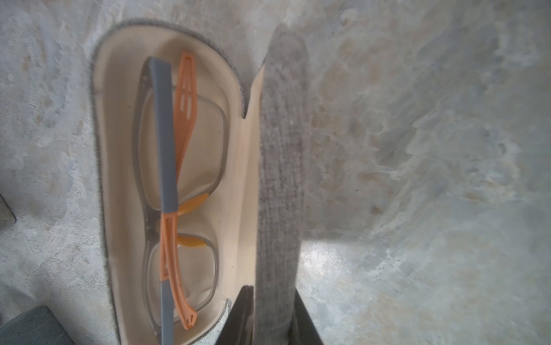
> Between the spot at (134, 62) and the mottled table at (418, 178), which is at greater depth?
mottled table at (418, 178)
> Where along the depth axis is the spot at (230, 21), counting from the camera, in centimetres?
9.8
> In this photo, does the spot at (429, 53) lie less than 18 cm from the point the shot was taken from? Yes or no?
Yes.
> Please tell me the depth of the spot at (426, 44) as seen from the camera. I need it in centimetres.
8.0
